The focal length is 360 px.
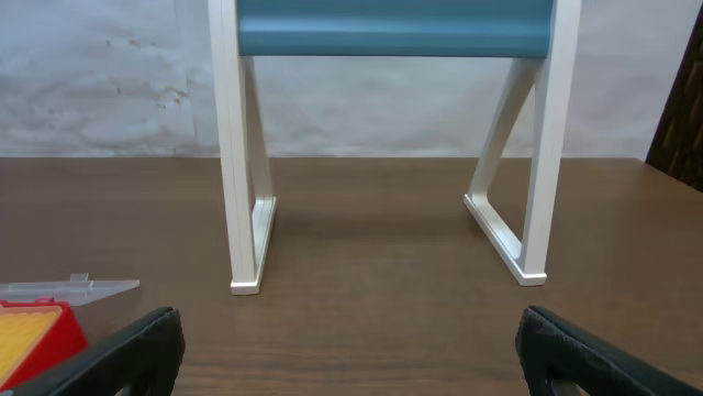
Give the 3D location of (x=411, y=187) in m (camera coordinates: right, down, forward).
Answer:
(0.092, -0.021, 0.538)

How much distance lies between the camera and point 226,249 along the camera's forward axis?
1.325 ft

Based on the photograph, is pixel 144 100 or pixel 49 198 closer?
pixel 49 198

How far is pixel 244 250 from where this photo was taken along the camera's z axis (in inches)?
13.21

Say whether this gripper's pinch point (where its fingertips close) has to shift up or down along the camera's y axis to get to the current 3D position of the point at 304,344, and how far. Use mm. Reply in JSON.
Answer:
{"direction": "down", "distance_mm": 88}

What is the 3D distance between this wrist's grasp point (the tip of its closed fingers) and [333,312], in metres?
0.241

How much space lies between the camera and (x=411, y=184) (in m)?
0.548

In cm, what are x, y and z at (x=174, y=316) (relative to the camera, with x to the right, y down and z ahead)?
(-4.7, 3.1, 9.5)

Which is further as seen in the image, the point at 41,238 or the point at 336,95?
the point at 336,95

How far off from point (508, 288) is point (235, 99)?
31.0 centimetres

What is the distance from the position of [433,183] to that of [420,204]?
7.2 cm

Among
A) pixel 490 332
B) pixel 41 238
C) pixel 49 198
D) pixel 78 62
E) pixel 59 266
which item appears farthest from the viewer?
pixel 78 62

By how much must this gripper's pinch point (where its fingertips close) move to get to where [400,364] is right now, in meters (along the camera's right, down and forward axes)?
(0.040, 0.098, 0.184)

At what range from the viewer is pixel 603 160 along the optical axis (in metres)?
0.646

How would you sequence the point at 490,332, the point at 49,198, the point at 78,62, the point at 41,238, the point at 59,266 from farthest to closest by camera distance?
the point at 78,62 > the point at 49,198 > the point at 41,238 > the point at 59,266 > the point at 490,332

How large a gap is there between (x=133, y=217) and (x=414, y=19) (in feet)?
1.324

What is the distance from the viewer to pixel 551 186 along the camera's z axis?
0.333 m

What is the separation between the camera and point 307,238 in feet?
1.398

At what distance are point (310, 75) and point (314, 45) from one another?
301mm

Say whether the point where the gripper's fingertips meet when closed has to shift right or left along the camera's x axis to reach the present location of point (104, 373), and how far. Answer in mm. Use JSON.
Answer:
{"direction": "left", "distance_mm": 47}

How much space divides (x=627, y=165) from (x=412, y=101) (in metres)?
0.401

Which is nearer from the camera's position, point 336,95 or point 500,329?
point 500,329

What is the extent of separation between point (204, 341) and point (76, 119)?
0.501 meters

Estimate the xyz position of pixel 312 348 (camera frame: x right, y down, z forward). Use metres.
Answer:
(-0.031, 0.121, 0.296)

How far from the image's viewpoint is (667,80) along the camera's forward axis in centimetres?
61.5

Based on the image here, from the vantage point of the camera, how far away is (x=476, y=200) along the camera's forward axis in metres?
0.468

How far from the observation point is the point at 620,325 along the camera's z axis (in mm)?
322
